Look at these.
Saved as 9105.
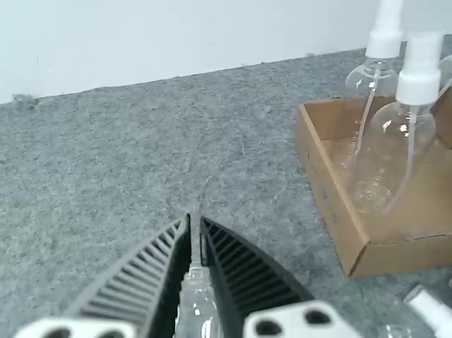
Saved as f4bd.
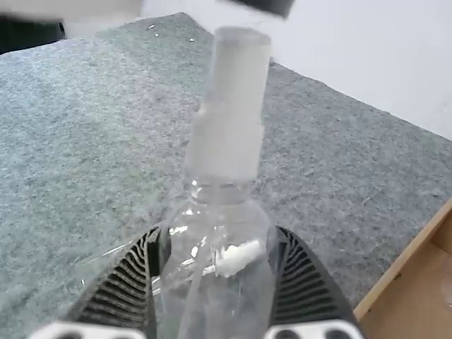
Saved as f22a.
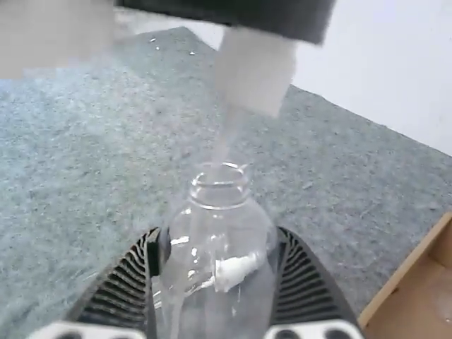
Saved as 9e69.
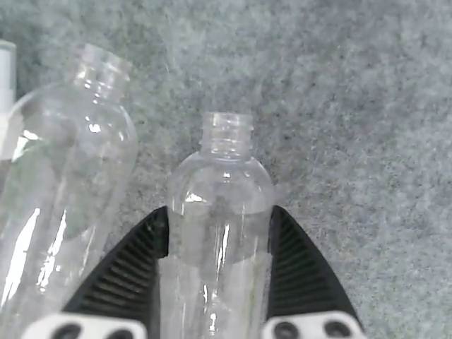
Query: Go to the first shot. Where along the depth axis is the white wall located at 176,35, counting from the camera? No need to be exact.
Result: 52 centimetres
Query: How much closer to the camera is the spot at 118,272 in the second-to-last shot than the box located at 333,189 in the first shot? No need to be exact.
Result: 19 centimetres
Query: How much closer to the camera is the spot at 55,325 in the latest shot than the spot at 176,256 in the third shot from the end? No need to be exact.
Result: 4 centimetres
